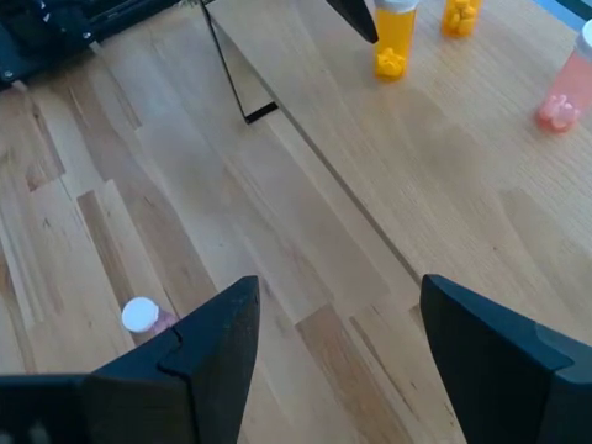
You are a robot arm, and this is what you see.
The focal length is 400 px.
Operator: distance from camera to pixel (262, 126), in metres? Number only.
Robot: 0.454
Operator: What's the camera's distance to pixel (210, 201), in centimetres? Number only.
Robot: 42.2
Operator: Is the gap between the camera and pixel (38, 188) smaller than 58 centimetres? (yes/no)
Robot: yes
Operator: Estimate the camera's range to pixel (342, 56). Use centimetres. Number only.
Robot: 28.4
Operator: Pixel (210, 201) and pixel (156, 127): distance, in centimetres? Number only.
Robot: 12.7
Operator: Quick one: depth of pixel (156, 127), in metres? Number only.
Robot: 0.473
